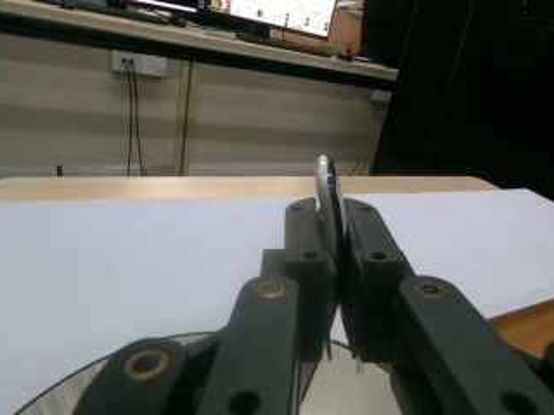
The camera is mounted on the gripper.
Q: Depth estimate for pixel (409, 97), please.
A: around 142.5 cm
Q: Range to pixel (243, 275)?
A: around 29.7 cm
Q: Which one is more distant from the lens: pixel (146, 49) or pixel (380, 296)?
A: pixel (146, 49)
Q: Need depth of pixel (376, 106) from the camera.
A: around 183.9 cm
